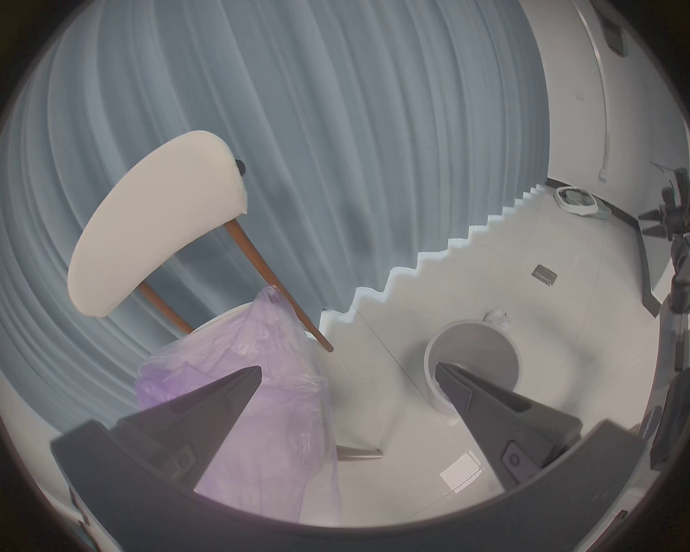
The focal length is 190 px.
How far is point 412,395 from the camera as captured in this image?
1.701 ft

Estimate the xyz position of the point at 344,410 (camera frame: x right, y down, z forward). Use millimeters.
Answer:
(0, 448, 539)

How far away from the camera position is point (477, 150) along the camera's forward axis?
26.99 inches

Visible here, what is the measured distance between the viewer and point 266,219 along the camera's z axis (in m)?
0.51

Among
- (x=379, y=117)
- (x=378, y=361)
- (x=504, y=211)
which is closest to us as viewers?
(x=379, y=117)

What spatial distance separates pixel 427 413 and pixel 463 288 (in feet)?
1.82

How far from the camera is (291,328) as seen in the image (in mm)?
287

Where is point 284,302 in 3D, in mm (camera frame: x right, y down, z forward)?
(-114, 49, 341)

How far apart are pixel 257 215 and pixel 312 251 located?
0.646 ft

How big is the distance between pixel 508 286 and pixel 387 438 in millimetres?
788

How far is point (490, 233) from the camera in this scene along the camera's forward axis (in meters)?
0.94

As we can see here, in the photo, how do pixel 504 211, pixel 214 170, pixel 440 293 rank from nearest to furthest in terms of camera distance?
pixel 214 170
pixel 440 293
pixel 504 211

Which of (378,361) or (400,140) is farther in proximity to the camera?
(378,361)

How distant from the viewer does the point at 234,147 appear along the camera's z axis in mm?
390

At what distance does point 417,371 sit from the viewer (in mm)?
574

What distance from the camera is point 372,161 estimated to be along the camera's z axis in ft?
1.87

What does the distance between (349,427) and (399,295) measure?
0.58 metres

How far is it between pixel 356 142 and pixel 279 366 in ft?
1.88

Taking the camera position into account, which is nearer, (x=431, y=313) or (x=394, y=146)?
(x=394, y=146)

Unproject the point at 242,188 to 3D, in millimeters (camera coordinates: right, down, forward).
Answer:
(-147, -126, 233)

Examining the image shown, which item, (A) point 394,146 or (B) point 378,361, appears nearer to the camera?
(A) point 394,146

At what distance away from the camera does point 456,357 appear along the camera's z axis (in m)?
0.47

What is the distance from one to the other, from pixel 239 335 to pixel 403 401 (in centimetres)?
52.7
